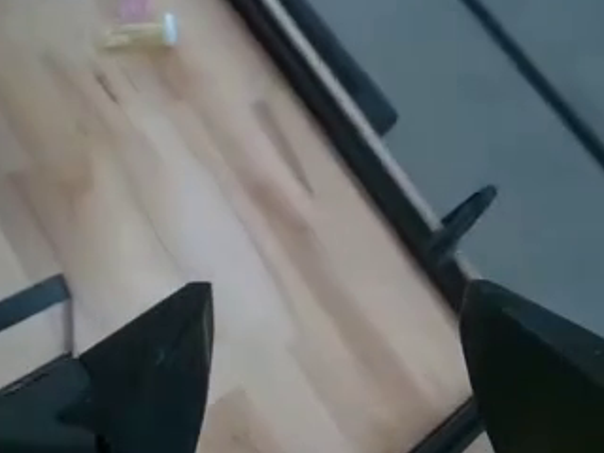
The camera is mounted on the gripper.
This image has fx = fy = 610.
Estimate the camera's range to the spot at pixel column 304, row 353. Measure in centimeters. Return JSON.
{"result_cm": 45.5}
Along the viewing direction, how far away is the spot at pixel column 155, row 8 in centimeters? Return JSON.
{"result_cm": 53.4}
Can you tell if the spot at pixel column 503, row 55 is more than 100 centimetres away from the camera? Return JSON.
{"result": true}
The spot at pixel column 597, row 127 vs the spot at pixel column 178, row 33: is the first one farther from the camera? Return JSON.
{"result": true}
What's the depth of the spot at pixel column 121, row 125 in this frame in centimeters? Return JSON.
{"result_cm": 47.9}
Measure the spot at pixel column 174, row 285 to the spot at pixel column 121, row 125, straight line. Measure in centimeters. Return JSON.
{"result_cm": 13.7}
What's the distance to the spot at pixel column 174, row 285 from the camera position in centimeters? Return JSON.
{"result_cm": 44.3}
